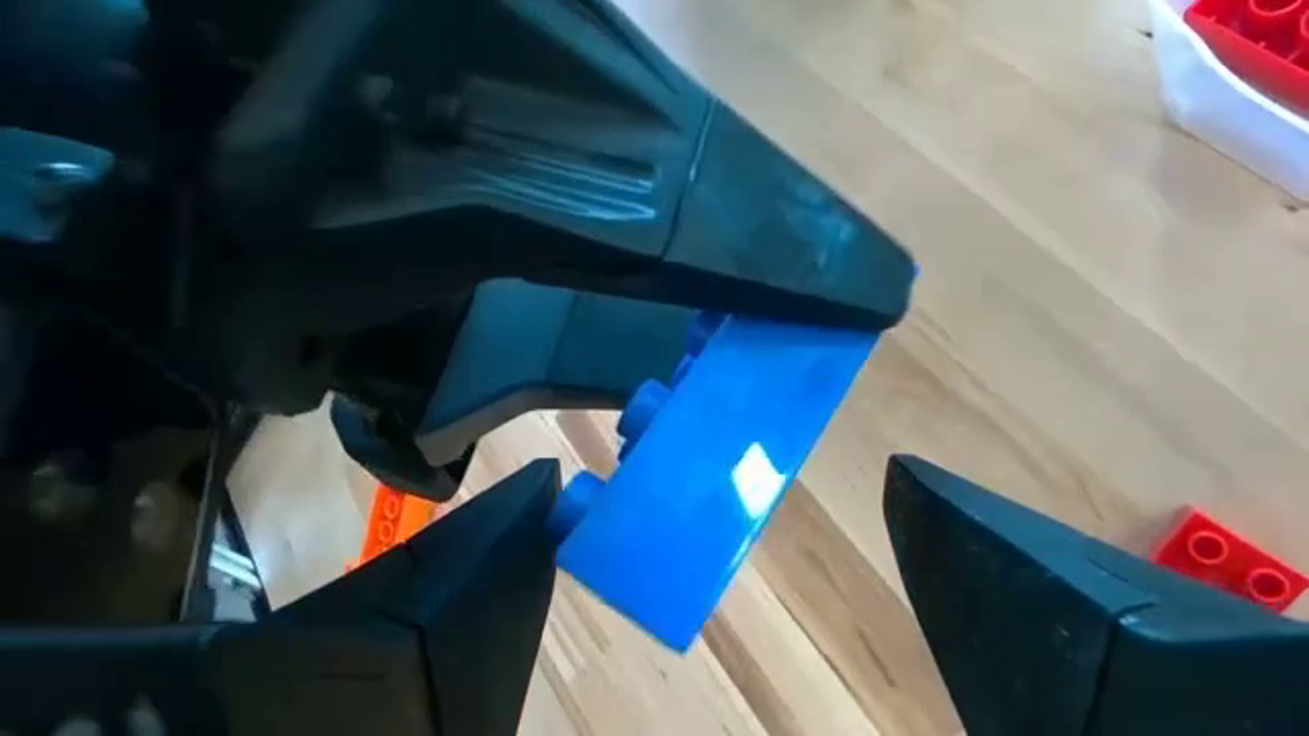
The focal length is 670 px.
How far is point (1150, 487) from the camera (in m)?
0.223
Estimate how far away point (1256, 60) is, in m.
0.201
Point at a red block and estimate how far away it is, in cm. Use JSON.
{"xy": [1201, 553], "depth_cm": 20.8}
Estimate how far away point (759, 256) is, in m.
0.080
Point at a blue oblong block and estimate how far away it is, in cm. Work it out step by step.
Position in the image: (665, 532)
Edge pixels: (617, 609), (791, 325)
Span in the image = √((791 − 617)² + (609 − 325)²) = 333 px
Physical span ≈ 4.3 cm
Depth = focal length × physical span / span in the image = 670 × 4.3 / 333 = 8.7 cm
